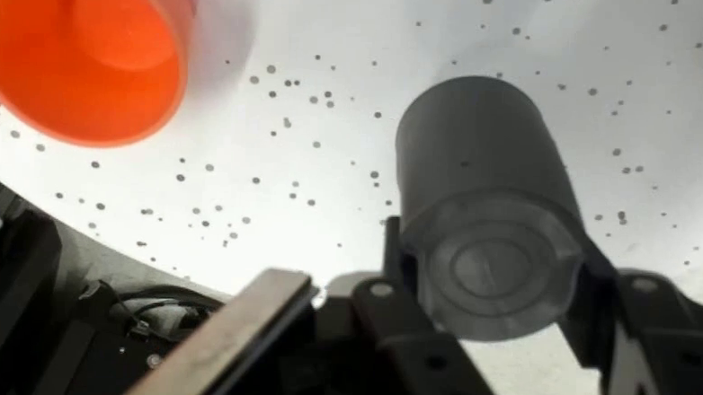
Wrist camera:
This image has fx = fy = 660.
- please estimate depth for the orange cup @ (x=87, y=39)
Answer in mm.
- 216 mm
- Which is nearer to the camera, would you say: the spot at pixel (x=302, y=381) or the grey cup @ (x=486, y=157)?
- the spot at pixel (x=302, y=381)
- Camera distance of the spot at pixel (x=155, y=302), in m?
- 0.998 m
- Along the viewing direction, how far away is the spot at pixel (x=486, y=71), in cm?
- 21.9 cm
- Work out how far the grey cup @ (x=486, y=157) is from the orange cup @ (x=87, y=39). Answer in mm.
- 140 mm
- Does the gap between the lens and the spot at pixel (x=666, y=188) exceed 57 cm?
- no
